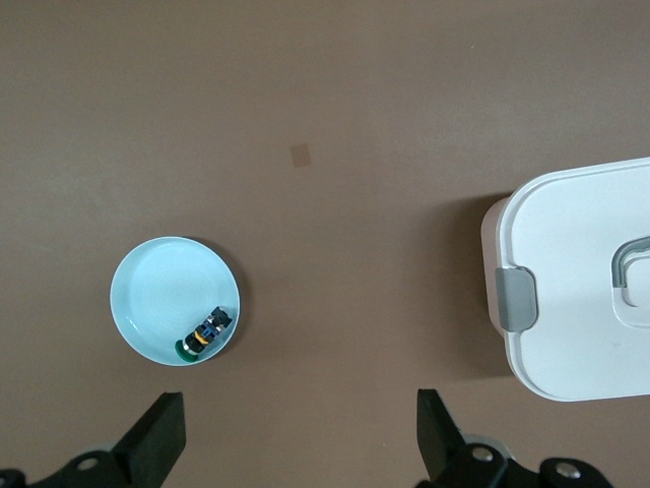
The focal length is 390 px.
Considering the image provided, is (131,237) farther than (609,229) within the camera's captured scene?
Yes

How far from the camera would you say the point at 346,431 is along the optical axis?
57.7 centimetres

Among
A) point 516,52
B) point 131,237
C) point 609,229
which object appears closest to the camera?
point 609,229

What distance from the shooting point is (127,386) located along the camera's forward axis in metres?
0.587

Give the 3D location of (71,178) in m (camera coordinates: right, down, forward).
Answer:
(-0.367, -0.100, 0.558)

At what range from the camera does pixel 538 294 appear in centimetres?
38.8

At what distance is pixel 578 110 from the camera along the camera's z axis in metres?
0.514

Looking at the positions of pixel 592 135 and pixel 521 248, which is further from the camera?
pixel 592 135

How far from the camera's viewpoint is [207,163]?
54.5cm

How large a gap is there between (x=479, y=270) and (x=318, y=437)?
33.7 centimetres

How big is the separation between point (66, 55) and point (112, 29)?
0.074m

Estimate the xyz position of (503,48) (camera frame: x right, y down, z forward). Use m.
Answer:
(0.229, -0.262, 0.511)

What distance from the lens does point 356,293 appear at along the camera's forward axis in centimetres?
55.4

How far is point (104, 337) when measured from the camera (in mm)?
581

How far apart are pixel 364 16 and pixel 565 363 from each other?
1.569 ft

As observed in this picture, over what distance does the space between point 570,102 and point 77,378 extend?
80.3 cm

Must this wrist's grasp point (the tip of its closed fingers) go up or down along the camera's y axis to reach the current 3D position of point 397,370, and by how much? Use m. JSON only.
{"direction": "down", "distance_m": 0.113}

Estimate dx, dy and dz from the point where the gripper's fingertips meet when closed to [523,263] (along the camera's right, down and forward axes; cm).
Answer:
(20.3, -4.7, 22.1)

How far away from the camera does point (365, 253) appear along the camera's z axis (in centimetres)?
54.8

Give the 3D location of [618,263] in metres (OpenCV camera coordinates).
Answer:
(0.284, 0.015, 0.382)

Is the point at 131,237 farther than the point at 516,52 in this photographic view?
Yes

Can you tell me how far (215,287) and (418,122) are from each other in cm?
36.1

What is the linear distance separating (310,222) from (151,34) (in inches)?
13.15

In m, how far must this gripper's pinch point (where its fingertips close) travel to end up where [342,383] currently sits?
0.428

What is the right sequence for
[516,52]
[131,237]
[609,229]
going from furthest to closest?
[131,237], [516,52], [609,229]

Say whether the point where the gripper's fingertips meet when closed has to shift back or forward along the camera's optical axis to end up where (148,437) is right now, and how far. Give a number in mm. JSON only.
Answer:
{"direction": "back", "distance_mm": 45}

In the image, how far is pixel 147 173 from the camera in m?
0.551
